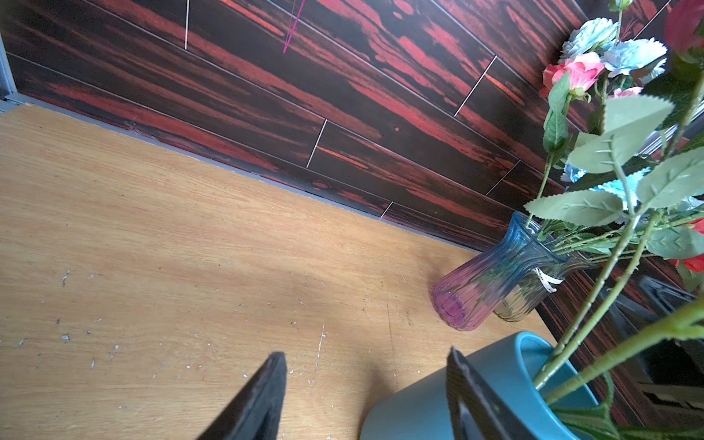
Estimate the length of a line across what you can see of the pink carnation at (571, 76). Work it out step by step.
Actual size ~ 4.7 cm
Edges: (565, 60), (575, 88)
Size in the image = sqrt((575 - 565)**2 + (88 - 60)**2) = 30 px
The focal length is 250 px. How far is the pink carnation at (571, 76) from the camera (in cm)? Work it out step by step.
Distance from the camera = focal length * actual size / size in the image = 250 * 4.7 / 30 = 39.2 cm
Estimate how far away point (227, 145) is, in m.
0.457
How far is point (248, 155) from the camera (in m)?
0.473
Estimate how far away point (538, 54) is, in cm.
43.3
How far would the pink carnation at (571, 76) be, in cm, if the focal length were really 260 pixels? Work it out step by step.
Distance from the camera = focal length * actual size / size in the image = 260 * 4.7 / 30 = 40.7 cm
